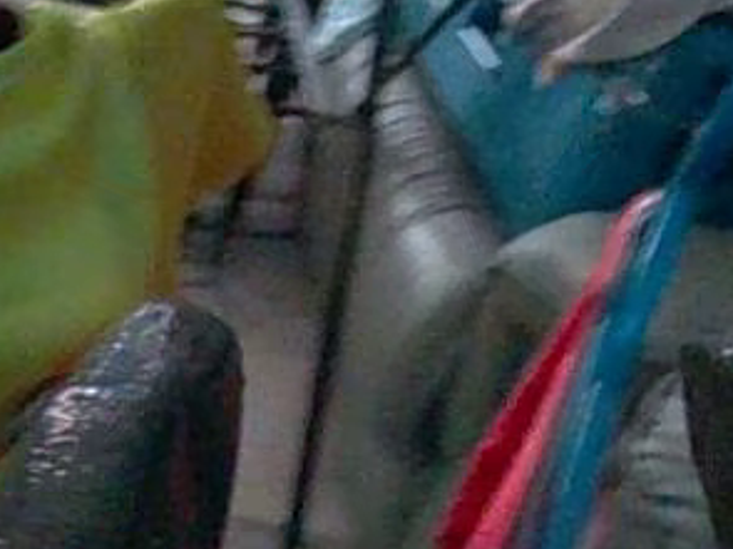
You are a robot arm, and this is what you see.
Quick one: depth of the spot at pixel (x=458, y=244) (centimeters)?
85 centimeters
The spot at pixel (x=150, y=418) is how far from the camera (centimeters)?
7 centimeters
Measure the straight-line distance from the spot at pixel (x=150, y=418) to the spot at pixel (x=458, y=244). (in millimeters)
783 millimeters
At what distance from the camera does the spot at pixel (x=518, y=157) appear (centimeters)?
84 centimeters
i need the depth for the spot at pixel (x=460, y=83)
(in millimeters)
961 millimeters
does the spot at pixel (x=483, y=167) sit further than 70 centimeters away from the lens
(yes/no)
Yes
